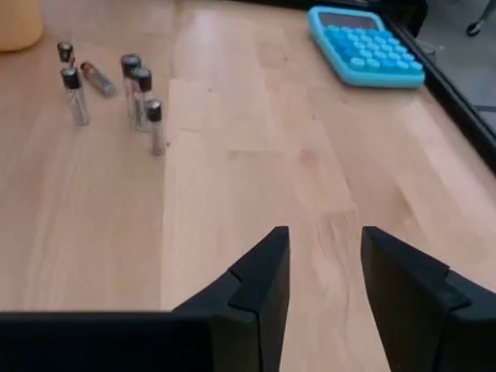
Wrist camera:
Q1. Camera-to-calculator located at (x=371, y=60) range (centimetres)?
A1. 38.3 cm

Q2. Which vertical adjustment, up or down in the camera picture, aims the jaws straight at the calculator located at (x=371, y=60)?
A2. up

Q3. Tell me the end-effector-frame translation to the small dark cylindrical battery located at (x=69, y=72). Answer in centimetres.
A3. 16.4 cm left; 4.2 cm up; 15.1 cm forward

